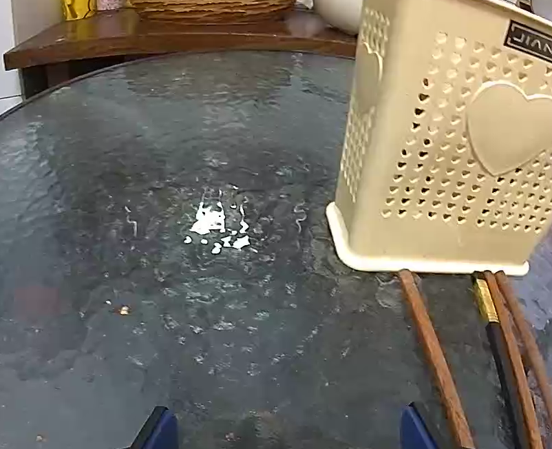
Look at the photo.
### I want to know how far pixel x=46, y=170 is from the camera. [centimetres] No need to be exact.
29 centimetres

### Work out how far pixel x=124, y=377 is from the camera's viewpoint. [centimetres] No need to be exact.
16 centimetres

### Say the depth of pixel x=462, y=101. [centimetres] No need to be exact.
17 centimetres

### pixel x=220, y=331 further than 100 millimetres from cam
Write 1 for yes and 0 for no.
1

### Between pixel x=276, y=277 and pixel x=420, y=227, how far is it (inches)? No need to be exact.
3 inches

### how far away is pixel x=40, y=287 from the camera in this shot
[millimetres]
200 millimetres

